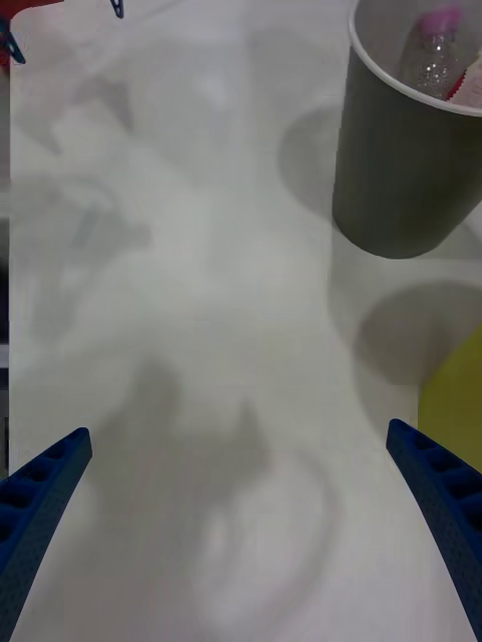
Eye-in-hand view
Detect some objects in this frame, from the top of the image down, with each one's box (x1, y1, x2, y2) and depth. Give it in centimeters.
1. gray trash bin: [333, 0, 482, 259], 33.7 cm
2. clear plastic bottle: [399, 7, 475, 100], 38.4 cm
3. yellow object: [418, 326, 482, 472], 33.6 cm

